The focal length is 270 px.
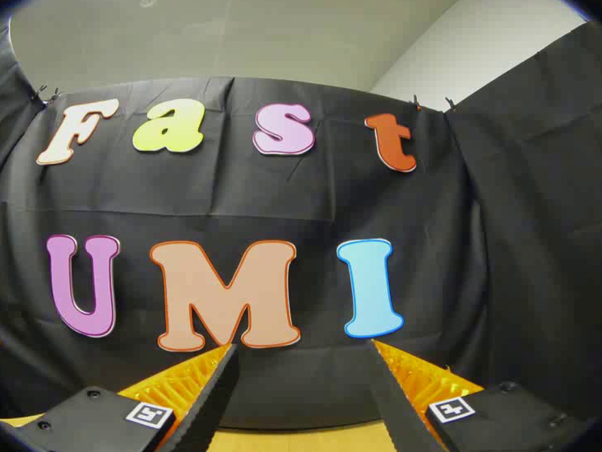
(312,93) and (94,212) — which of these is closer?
(94,212)

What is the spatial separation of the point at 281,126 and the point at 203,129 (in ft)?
0.793

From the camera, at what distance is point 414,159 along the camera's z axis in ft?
2.860

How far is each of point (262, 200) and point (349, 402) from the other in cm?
67.9

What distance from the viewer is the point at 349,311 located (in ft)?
2.160

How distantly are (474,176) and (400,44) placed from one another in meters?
1.282

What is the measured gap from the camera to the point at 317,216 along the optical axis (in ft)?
2.398

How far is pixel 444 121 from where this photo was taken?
1.027 metres

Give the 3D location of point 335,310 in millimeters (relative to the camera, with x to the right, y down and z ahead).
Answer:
(90, 252, 656)

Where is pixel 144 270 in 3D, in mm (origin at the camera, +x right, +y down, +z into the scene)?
(-405, 128, 588)

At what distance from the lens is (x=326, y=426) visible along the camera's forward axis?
0.547 metres

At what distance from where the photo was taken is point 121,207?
587 mm

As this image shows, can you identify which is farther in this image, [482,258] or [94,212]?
[482,258]

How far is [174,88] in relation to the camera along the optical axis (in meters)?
0.706

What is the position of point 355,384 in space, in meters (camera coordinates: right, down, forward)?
(0.146, 0.476, 0.573)

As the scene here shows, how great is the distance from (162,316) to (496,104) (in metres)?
1.527

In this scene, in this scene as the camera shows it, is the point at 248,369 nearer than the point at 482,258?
Yes

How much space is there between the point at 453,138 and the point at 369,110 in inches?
17.72

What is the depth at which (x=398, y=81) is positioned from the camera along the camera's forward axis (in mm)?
1507

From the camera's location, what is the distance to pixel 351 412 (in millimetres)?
554

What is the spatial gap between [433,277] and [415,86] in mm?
1389
